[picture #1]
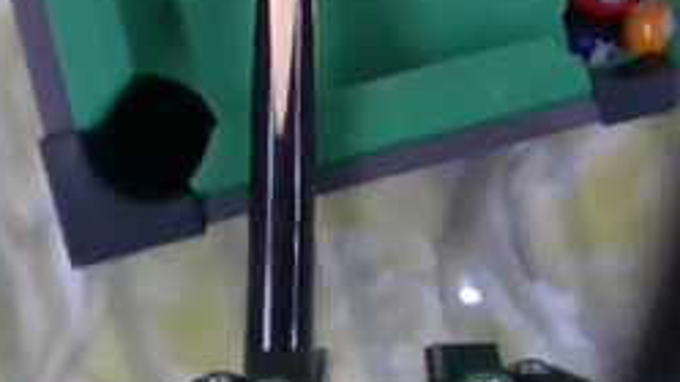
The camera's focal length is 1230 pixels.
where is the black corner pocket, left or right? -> left
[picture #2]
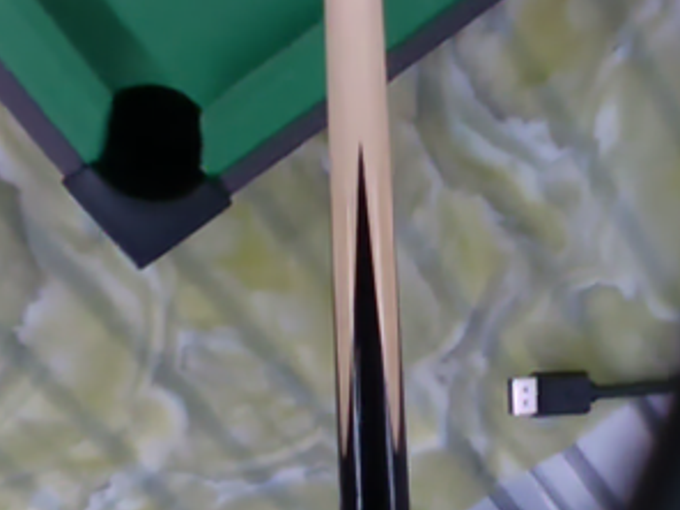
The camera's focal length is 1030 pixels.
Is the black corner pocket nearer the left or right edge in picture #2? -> left
